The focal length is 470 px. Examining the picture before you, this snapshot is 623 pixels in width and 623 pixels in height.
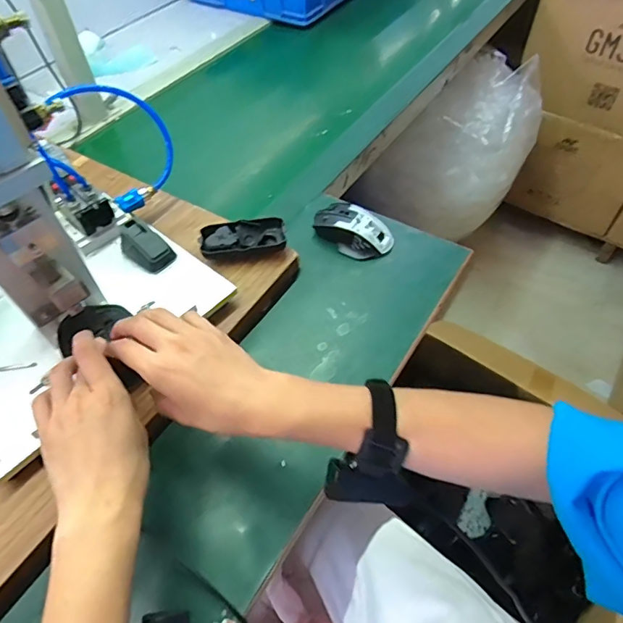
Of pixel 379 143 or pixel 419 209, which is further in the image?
pixel 419 209

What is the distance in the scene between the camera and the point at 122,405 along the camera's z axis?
375 millimetres

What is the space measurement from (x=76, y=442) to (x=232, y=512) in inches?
6.81

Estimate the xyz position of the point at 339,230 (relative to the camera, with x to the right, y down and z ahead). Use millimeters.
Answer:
(38, -110, 640)

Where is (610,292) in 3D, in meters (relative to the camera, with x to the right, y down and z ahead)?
(0.996, -0.064, 1.575)

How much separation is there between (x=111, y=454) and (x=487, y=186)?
3.593ft

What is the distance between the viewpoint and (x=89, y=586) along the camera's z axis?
0.302 meters

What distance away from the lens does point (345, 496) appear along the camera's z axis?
397 millimetres

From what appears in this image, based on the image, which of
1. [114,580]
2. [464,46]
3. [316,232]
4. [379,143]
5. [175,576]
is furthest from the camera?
[464,46]

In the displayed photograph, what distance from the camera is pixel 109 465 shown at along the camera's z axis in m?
0.353

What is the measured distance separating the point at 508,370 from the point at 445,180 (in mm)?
514

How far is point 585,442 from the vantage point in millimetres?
325

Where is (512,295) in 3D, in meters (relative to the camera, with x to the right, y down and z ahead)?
(0.711, -0.055, 1.670)

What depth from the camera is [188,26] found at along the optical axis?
111.9cm

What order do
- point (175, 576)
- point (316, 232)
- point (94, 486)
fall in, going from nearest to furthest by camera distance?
point (94, 486), point (175, 576), point (316, 232)

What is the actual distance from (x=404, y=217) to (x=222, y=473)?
3.131 feet

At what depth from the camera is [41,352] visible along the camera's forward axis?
50.9cm

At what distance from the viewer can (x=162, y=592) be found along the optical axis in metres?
0.408

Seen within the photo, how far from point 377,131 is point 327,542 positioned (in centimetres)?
65.0

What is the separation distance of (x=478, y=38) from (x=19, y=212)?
1.068 m

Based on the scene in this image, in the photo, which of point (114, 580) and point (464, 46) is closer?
point (114, 580)

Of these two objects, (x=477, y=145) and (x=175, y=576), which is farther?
(x=477, y=145)

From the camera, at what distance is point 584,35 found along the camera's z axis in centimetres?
119.1
